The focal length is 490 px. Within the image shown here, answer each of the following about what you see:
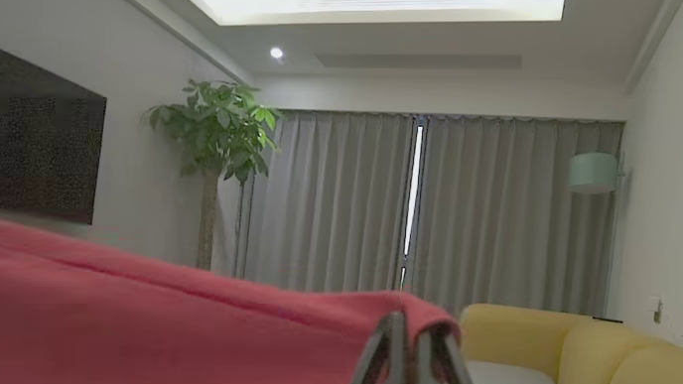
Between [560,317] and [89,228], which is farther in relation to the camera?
[89,228]

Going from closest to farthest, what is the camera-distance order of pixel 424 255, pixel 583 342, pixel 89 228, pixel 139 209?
pixel 583 342
pixel 89 228
pixel 139 209
pixel 424 255

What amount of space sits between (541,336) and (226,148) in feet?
7.712

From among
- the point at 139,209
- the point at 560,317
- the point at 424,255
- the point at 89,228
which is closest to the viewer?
the point at 560,317

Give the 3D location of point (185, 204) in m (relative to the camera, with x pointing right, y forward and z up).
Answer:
(-1.094, 3.671, -0.108)

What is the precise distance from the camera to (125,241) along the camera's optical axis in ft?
10.163

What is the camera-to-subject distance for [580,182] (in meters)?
2.902

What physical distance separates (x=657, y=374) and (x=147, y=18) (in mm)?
3382

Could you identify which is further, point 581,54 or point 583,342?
point 581,54

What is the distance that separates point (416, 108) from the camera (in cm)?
388.6

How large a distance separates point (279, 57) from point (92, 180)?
177.2 cm

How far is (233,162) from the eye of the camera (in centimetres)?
344.1

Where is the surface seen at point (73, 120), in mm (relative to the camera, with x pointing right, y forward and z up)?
(-1357, 2786, 346)

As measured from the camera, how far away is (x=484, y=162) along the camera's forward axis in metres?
3.681

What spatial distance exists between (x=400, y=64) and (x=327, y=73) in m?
0.654

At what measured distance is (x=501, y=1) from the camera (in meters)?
2.976

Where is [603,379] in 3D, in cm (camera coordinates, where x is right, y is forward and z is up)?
(80.9, 135.5, -57.1)

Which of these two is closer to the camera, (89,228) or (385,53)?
(89,228)

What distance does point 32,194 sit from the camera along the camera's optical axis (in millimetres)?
2562

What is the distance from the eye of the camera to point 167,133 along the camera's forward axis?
350.9 centimetres

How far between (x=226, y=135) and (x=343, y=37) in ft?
3.424

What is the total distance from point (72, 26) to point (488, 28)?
231.3 centimetres

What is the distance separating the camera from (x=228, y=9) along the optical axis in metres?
3.550
